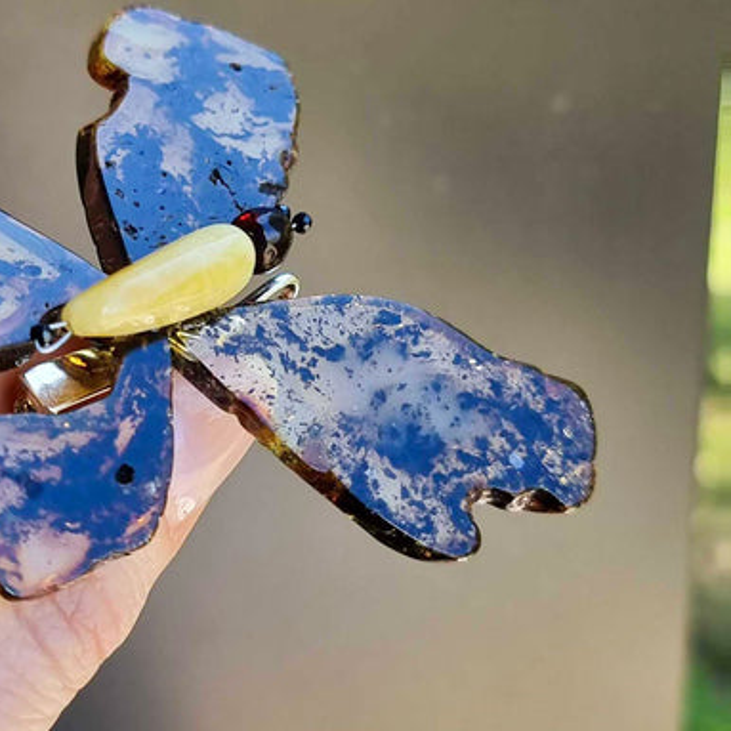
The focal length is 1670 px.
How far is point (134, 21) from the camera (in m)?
0.149
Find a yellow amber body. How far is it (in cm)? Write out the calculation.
Position in the image: (167, 285)
Opposite edges: (67, 325), (252, 249)
Apparent size = √((252 − 67)² + (325 − 249)²) = 200 px
Actual size ≈ 1.6 cm
Depth = focal length × actual size / apparent size = 1670 × 1.6 / 200 = 13.4 cm
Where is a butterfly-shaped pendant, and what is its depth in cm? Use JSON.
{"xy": [178, 312], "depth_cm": 13.5}
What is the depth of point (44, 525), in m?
0.126
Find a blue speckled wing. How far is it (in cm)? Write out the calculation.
Position in the image: (397, 415)
Opposite edges: (187, 338), (592, 483)
Apparent size = √((592 − 187)² + (483 − 338)²) = 430 px
Actual size ≈ 3.5 cm
Depth = focal length × actual size / apparent size = 1670 × 3.5 / 430 = 13.6 cm
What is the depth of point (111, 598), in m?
0.147
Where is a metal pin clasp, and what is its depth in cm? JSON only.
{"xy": [67, 380], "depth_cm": 14.0}
